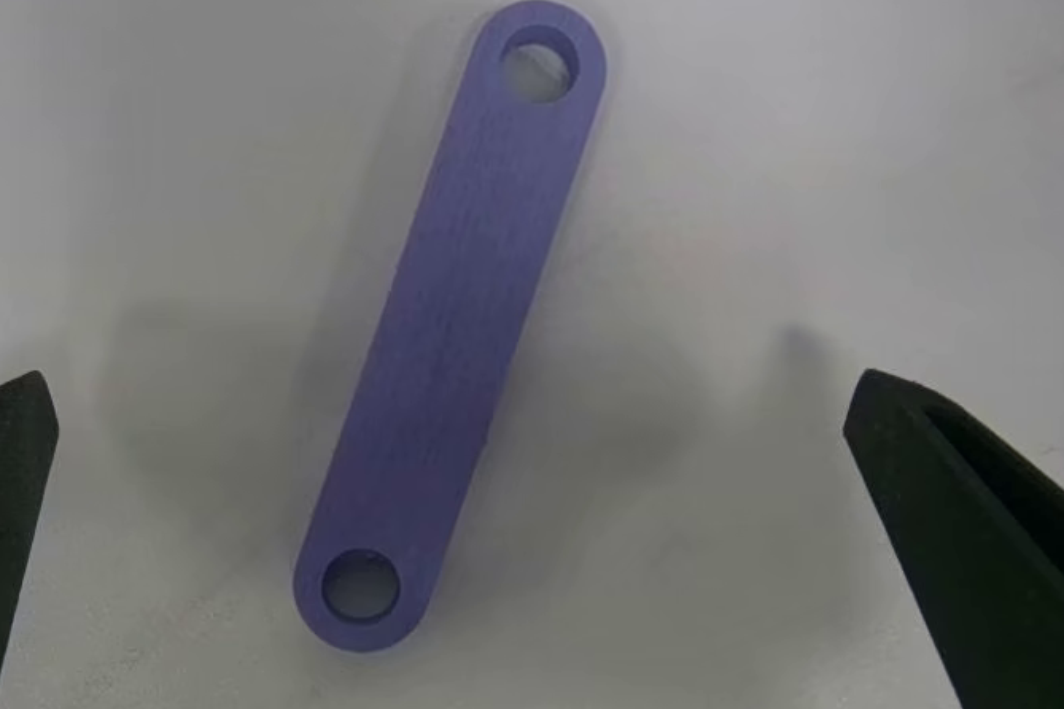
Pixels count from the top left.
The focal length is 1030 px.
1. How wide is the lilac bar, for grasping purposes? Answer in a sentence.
To grasp the lilac bar, the gripper must open about 1.8 cm.
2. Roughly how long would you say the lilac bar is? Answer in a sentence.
Along its longest axis, the lilac bar measures 9.0 cm.
